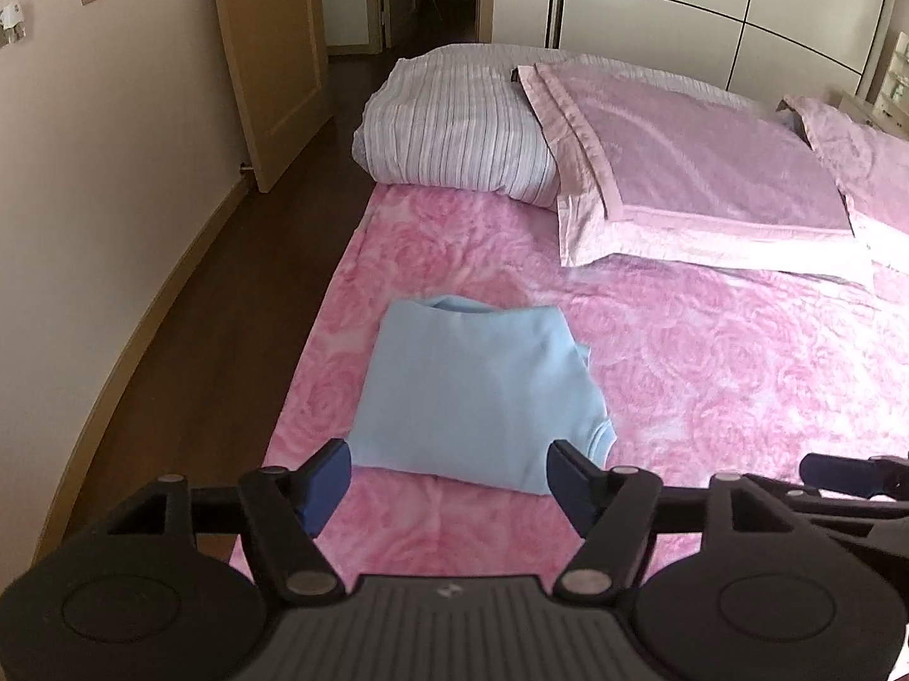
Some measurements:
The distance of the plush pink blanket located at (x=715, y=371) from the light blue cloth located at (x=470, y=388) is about 14.3 in.
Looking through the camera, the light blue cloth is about 20.2 in away.
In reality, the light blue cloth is 10.8 in wide.
